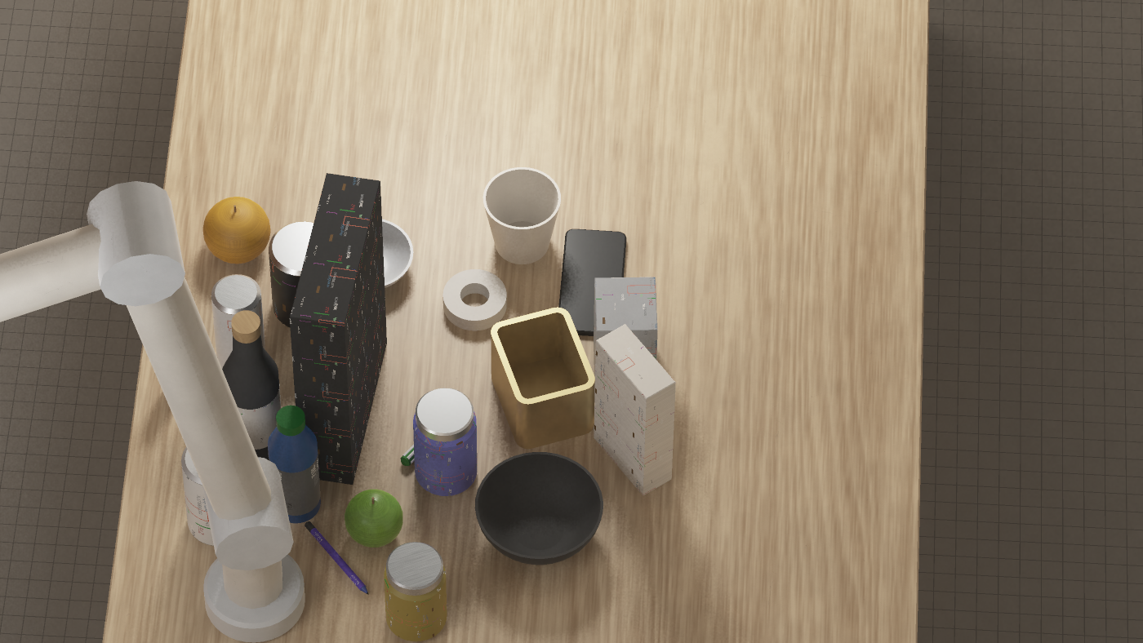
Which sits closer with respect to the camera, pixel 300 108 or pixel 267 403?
pixel 267 403

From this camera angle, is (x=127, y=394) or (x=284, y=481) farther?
(x=127, y=394)

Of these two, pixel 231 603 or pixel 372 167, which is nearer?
pixel 231 603

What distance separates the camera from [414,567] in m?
5.02

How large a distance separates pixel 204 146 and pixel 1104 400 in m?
1.26

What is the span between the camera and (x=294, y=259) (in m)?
5.24

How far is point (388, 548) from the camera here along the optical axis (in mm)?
5159

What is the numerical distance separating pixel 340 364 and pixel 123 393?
1.08 meters

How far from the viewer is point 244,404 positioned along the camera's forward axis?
511.5 cm

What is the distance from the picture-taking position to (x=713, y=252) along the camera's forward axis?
5.39 metres

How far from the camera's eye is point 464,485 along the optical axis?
17.018ft

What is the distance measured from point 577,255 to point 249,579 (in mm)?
593

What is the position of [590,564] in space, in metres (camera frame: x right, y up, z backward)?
(0.020, -0.257, -5.149)

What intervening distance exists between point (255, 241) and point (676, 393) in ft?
1.61

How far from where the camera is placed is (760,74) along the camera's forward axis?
5536mm

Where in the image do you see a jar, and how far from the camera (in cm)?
[445,441], 511.5 cm

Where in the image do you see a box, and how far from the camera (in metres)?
(340, 322), 4.968 metres

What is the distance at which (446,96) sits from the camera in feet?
18.09

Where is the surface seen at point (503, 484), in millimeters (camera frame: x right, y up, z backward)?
(-72, -173, -5176)
